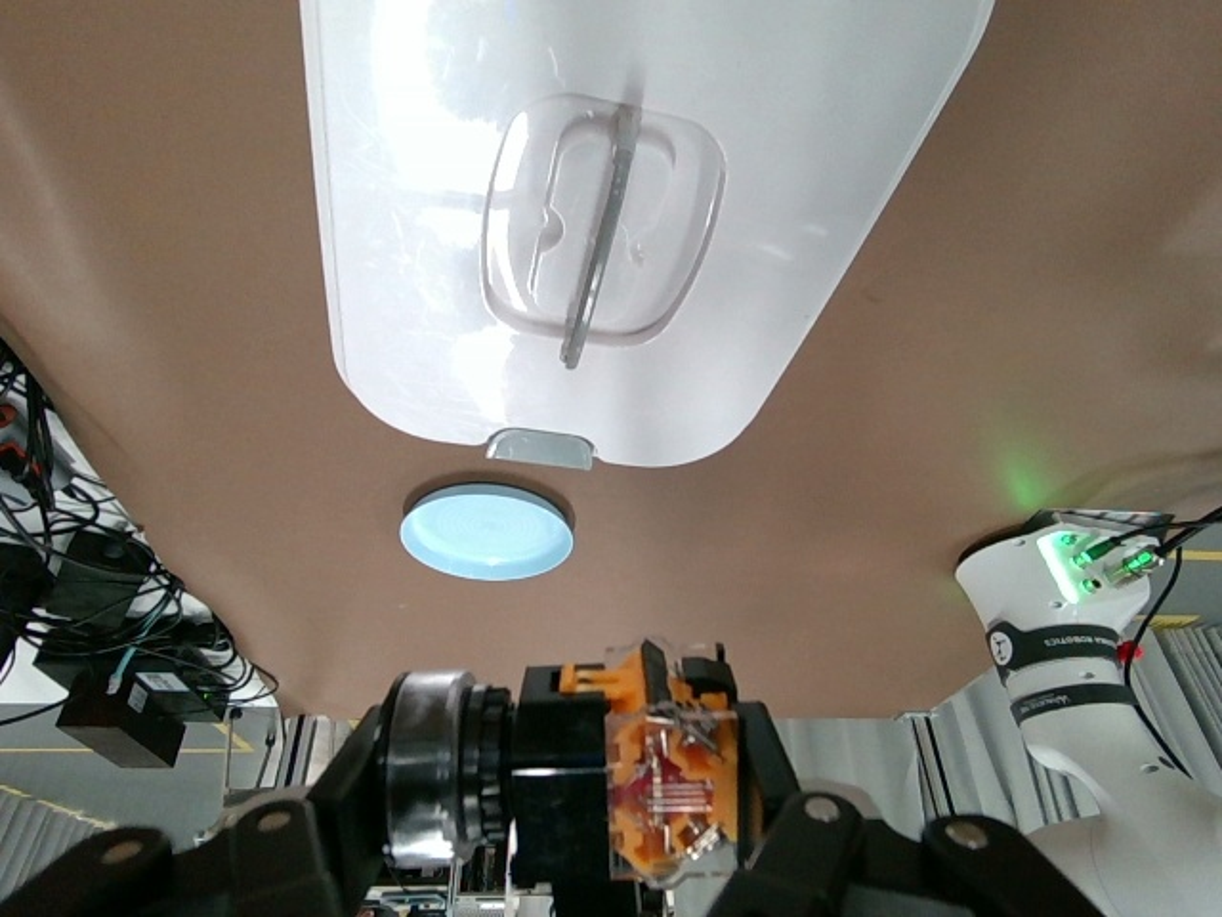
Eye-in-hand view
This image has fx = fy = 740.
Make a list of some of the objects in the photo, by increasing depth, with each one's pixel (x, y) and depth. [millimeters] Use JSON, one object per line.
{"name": "white plastic container", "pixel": [617, 226], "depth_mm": 326}
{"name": "light blue round disc", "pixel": [493, 532], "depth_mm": 819}
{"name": "black power adapter", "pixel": [100, 575], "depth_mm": 876}
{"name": "black power adapter", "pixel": [123, 726], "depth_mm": 1082}

